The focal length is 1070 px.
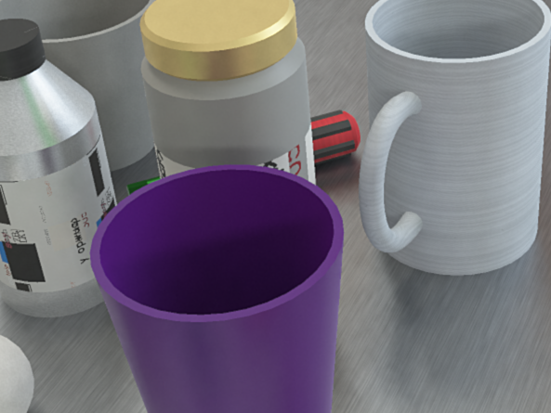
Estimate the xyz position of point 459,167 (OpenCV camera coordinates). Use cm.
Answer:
(7.6, -1.6, 44.6)

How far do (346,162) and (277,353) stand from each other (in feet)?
0.841

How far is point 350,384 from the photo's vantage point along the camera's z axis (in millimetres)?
431

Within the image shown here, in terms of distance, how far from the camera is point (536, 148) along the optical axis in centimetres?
46.0

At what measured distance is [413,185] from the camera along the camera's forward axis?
459mm

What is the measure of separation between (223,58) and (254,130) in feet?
0.101

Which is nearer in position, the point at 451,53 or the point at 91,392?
the point at 91,392

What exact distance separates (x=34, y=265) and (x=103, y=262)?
5.50 inches

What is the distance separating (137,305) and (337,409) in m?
0.140

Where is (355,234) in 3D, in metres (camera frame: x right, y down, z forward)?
(0.038, 0.013, 0.510)

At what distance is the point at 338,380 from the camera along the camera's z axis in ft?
1.423

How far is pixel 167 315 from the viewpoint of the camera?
0.303 metres

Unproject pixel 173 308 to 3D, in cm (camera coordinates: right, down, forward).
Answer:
(-3.6, 3.6, 37.8)

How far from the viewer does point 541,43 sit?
16.85 inches

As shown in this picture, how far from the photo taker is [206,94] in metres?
0.377

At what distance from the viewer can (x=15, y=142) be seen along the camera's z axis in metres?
0.428

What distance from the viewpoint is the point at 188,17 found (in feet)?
1.268

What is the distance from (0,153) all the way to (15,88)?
27 millimetres

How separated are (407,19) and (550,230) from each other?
119mm
